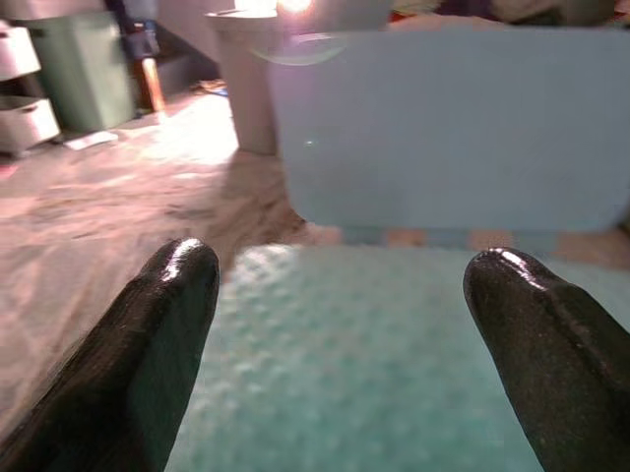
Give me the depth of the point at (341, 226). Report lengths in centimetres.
45.2 centimetres

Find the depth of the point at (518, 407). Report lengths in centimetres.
8.2 centimetres

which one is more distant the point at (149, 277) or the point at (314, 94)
the point at (314, 94)

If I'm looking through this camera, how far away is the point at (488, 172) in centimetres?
41.3 centimetres

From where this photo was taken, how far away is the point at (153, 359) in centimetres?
6.5 centimetres

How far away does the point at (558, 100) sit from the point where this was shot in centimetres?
38.1 centimetres

